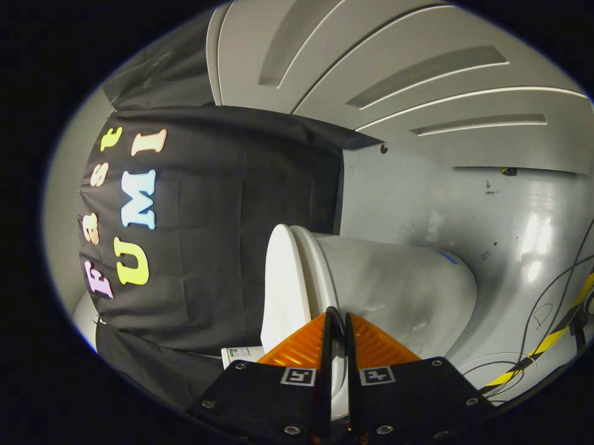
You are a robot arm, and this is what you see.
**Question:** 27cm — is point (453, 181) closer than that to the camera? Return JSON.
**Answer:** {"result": false}

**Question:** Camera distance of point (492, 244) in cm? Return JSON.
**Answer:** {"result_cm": 30.1}

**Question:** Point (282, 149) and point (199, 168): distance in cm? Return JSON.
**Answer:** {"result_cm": 48.3}

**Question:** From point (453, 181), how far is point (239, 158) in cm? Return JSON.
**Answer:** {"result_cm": 100.6}

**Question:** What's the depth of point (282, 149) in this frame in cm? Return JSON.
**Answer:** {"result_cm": 108.8}

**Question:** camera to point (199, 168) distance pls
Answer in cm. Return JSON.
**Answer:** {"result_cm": 100.1}

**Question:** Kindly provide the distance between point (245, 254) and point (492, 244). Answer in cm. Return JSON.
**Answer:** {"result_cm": 106.3}

